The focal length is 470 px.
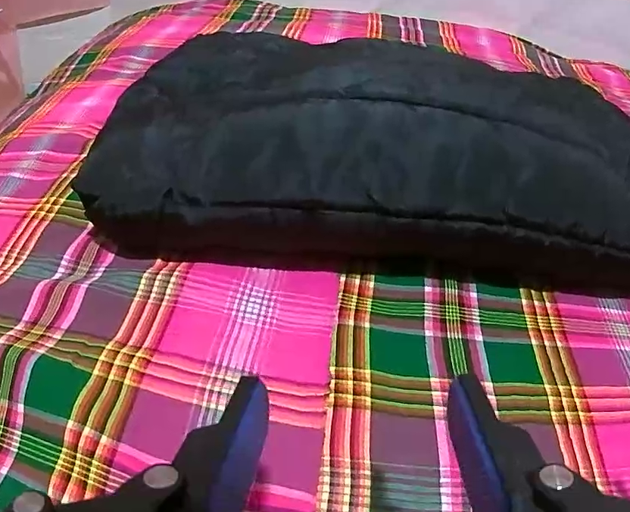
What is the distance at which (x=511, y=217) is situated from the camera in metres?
0.283

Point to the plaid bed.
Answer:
(135, 351)

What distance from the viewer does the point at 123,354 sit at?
9.91 inches

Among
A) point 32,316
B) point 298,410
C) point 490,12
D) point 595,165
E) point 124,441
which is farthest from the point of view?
point 490,12

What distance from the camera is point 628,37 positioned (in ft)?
2.431

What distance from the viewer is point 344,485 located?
20.6 centimetres

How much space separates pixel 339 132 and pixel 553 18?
2.549 ft

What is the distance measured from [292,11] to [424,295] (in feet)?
2.320

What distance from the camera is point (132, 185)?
288 millimetres

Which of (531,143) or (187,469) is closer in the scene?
(187,469)

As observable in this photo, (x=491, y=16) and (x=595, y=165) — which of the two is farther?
(x=491, y=16)

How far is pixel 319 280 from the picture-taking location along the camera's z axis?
0.320 m

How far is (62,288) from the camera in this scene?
0.289 metres

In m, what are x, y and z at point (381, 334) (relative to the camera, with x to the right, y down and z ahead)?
(0.041, 0.049, 0.287)

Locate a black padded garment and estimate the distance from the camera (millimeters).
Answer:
(385,157), 286 millimeters

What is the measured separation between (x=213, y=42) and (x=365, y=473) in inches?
15.76

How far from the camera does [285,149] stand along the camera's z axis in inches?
11.37

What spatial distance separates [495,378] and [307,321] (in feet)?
0.403

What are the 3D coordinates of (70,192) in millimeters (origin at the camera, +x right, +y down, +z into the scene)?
(-219, -57, 373)
